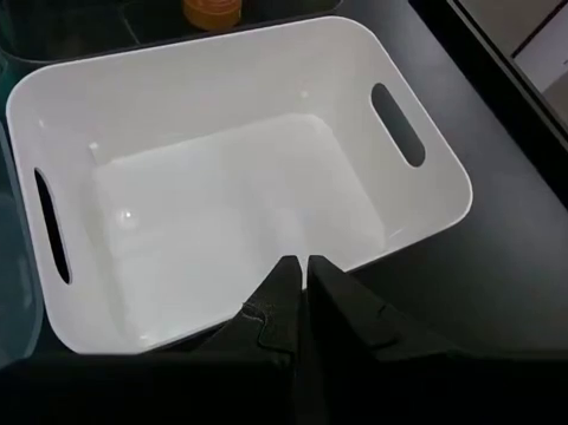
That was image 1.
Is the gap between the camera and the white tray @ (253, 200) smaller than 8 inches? No
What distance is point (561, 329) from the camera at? Around 10.4 inches
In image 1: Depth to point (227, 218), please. Around 9.7 inches
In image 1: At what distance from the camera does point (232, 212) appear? Around 9.8 inches
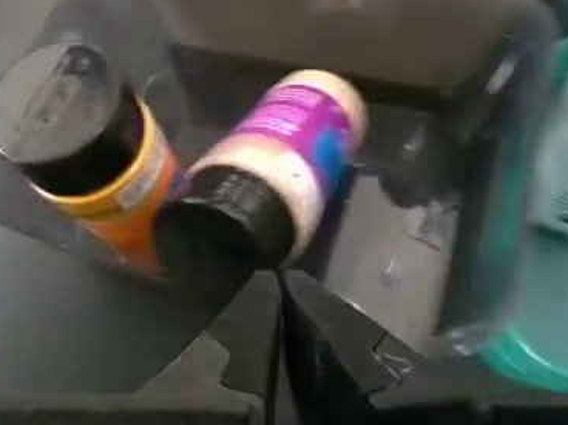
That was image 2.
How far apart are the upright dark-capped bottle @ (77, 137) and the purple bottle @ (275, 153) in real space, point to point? Around 2.5 inches
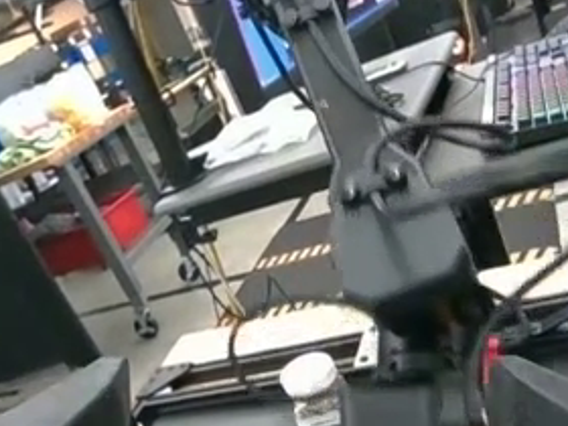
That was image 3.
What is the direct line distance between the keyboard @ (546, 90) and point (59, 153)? Around 94.0 inches
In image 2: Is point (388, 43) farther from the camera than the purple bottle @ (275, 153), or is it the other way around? Point (388, 43)
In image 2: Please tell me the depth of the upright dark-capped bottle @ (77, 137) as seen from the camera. Around 5.4 inches
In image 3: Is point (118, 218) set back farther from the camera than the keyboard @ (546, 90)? Yes
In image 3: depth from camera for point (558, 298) Around 24.9 inches
